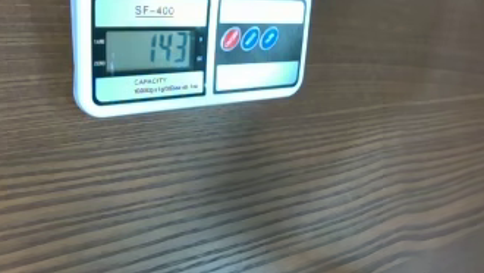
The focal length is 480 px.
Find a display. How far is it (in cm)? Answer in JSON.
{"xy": [141, 49], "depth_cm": 24.1}
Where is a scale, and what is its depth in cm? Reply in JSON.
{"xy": [189, 9], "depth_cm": 25.1}
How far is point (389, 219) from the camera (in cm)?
41.3
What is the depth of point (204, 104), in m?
0.272
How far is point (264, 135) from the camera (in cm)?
31.9
